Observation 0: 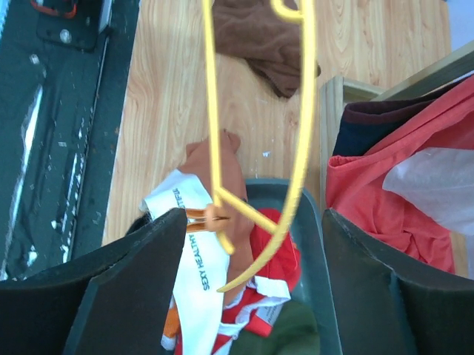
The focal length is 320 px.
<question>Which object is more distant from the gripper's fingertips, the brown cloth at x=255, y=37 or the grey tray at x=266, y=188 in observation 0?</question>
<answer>the brown cloth</answer>
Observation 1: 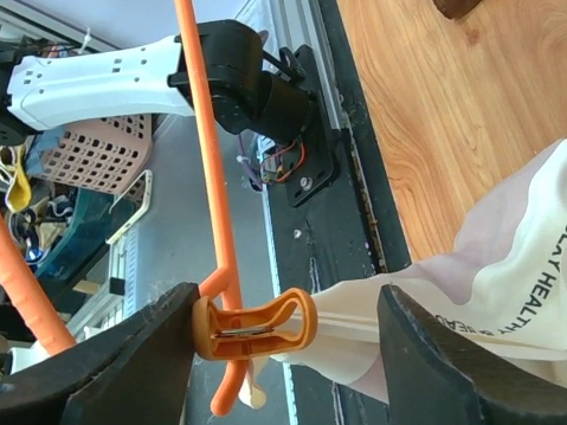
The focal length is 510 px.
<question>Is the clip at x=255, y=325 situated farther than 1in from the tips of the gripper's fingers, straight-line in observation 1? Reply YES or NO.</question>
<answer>NO</answer>
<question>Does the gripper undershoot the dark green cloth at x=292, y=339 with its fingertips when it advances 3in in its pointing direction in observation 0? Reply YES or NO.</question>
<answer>NO</answer>
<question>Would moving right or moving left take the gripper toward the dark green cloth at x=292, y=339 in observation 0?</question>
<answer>right</answer>
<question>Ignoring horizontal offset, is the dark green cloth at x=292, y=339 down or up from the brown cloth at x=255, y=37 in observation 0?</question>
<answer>down</answer>
